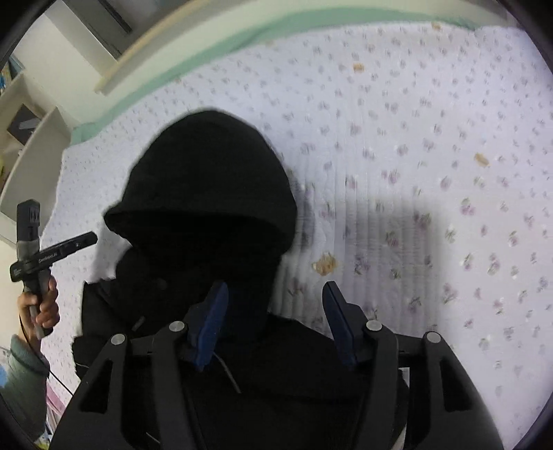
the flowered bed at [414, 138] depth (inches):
7.1
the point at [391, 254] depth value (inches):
6.4
